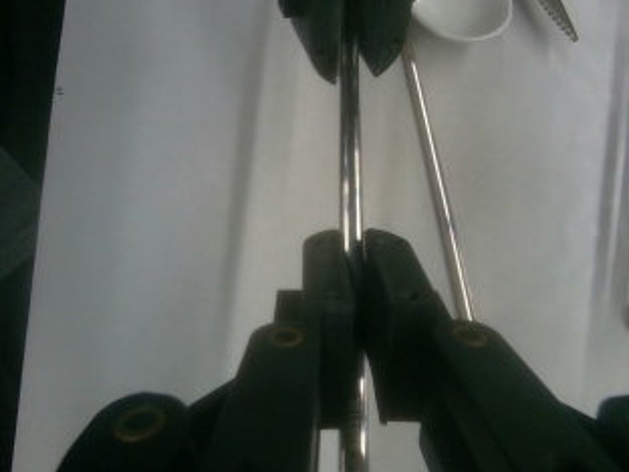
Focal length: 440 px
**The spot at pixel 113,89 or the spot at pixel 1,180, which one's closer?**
spot at pixel 113,89

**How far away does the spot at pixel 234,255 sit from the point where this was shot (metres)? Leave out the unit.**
0.181

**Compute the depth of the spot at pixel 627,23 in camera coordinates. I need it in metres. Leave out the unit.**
0.220

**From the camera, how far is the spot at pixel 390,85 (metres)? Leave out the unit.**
0.195

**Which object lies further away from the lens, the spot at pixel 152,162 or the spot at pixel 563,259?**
spot at pixel 563,259

